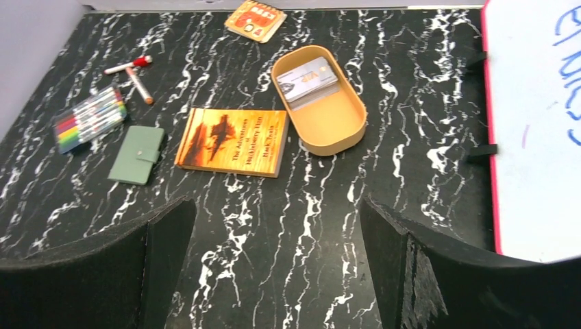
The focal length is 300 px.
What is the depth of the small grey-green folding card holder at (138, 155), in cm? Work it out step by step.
Real size ≈ 10.7 cm
Opposite edges: (126, 182), (150, 127)
Apparent size = √((150 - 126)² + (182 - 127)²) = 60 px
Distance from the camera = focal length × real size / apparent size = 300 × 10.7 / 60 = 53.5 cm
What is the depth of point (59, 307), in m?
0.061
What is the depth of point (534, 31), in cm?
38.0
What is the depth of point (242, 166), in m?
0.456
